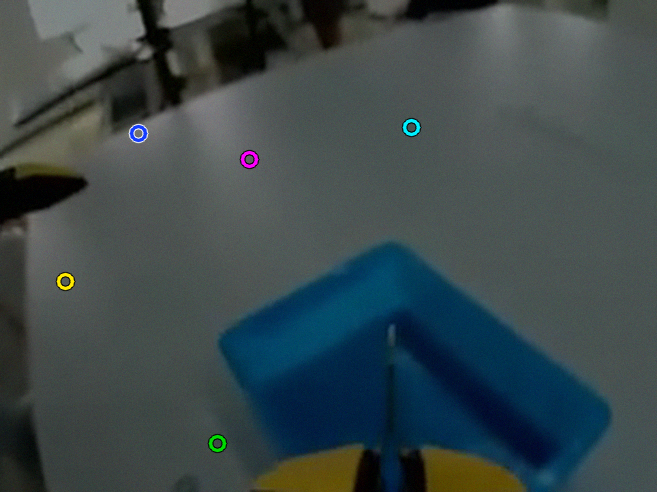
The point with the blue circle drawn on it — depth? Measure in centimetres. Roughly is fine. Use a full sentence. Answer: The depth of the point with the blue circle drawn on it is 68 cm.
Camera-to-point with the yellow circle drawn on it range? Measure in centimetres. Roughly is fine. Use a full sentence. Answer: From the lens, the point with the yellow circle drawn on it is about 40 cm away.
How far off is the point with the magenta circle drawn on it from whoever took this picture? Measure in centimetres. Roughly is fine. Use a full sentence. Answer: From the lens, the point with the magenta circle drawn on it is about 52 cm away.
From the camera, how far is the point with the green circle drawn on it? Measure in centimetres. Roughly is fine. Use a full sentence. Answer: The point with the green circle drawn on it lies at roughly 25 cm from the camera.
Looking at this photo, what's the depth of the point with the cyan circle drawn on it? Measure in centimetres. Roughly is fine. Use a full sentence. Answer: The camera sees the point with the cyan circle drawn on it at a depth of 51 cm.
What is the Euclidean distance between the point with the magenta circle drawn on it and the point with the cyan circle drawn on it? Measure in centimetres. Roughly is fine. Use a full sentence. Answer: The distance of the point with the magenta circle drawn on it from the point with the cyan circle drawn on it is about 19 cm.
